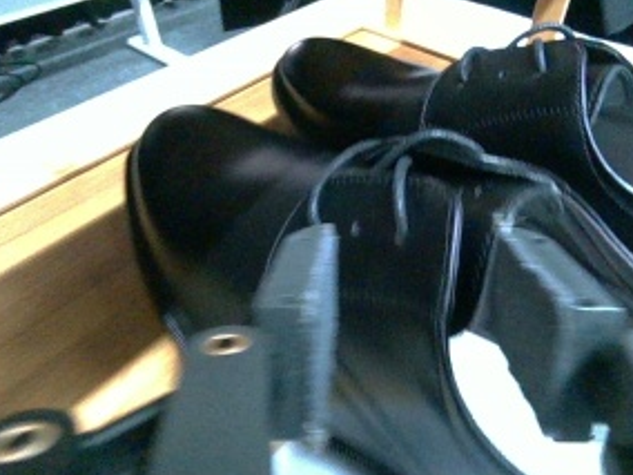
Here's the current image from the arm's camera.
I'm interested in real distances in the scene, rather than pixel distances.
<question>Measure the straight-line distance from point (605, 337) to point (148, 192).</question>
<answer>0.194 meters</answer>
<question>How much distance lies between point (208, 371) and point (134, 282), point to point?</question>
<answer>0.204 meters</answer>
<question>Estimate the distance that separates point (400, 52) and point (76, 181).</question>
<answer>0.269 meters</answer>
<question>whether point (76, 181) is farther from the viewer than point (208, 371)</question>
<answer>Yes</answer>
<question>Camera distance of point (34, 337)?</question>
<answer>0.233 meters</answer>
